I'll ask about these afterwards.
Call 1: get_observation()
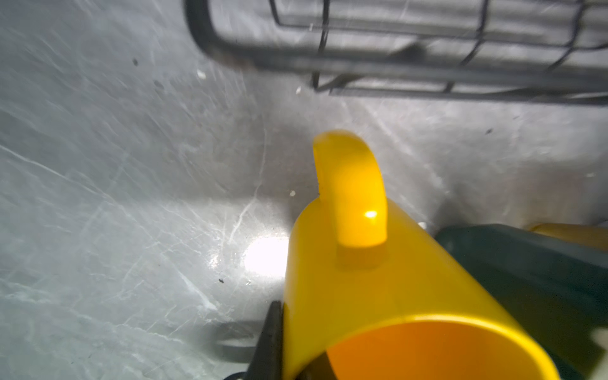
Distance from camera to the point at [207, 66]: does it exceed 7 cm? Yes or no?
yes
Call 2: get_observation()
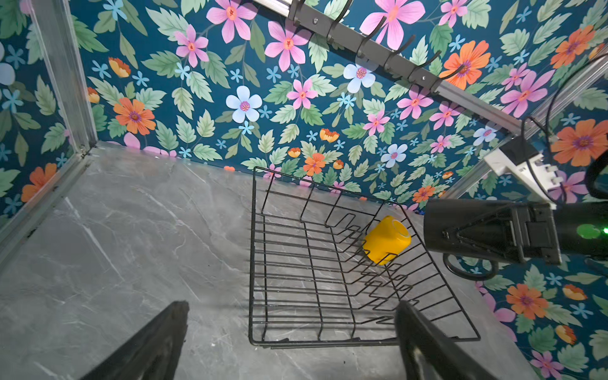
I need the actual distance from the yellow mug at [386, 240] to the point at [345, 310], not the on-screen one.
roughly 18.2 cm
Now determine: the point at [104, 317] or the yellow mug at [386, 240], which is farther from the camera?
the yellow mug at [386, 240]
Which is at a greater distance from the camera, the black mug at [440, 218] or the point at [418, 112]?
the point at [418, 112]
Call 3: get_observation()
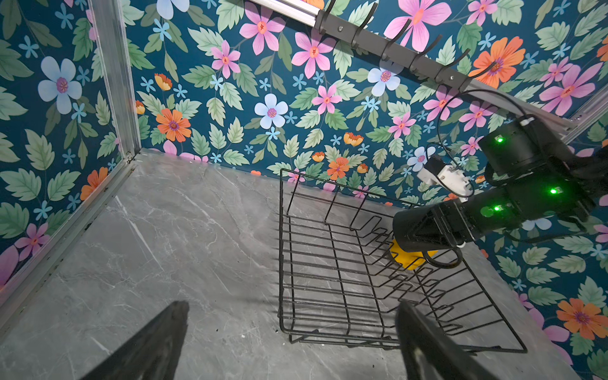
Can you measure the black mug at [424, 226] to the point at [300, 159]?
roughly 38.9 cm
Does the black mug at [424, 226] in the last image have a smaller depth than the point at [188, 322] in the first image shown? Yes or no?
no
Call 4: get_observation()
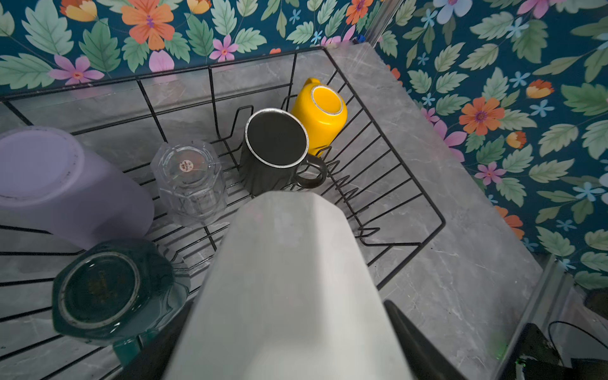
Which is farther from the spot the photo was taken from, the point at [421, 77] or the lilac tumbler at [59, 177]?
the point at [421, 77]
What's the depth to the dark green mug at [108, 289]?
roughly 15.1 cm
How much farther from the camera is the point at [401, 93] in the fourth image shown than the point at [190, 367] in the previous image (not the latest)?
27.9 cm
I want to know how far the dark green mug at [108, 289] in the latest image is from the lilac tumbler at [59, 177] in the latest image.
roughly 8.3 cm
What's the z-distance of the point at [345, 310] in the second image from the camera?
roughly 46.0 cm
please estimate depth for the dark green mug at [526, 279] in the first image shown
roughly 12.1 cm
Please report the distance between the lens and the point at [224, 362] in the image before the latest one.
roughly 31.9 cm
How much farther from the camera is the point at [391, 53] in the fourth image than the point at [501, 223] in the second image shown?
38.4 cm
